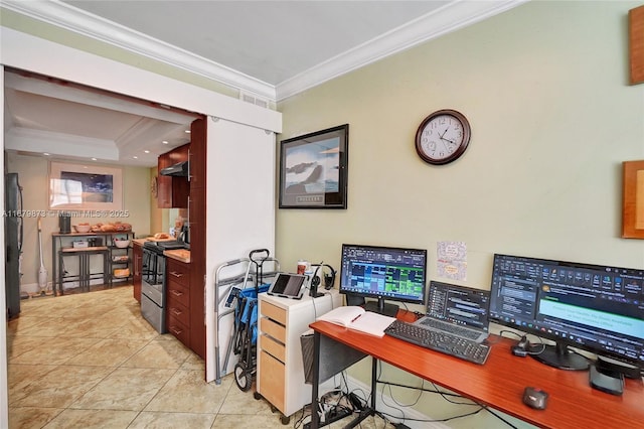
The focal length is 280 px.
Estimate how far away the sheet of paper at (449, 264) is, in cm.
173.6
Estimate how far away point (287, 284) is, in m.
2.09
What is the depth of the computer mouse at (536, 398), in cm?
97.1
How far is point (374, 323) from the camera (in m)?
1.62
